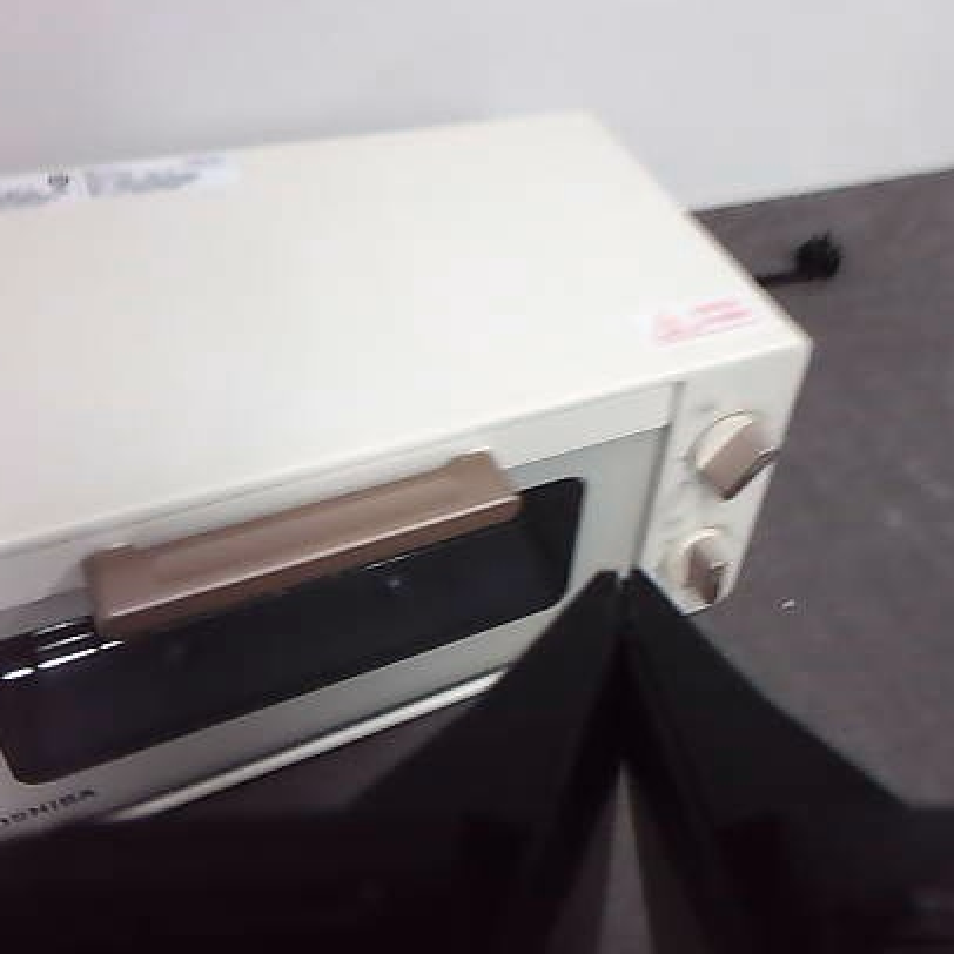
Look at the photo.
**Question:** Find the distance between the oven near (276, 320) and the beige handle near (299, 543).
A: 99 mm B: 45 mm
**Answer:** A: 99 mm

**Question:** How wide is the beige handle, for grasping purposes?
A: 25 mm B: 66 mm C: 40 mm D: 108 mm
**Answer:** A: 25 mm

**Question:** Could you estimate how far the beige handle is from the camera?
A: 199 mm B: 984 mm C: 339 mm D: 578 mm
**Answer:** C: 339 mm

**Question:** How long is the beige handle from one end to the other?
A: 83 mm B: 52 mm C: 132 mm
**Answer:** C: 132 mm

